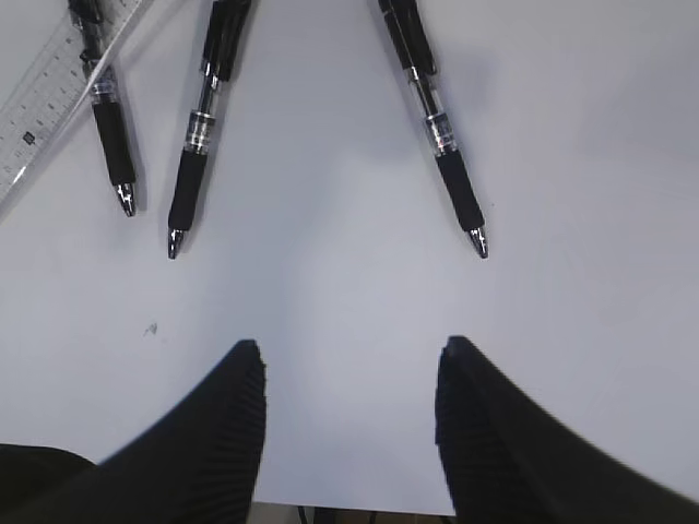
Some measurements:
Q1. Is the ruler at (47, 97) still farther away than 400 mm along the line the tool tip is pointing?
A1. no

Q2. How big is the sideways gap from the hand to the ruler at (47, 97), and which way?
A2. left by 137 mm

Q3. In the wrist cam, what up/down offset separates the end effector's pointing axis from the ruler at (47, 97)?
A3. up by 30 mm

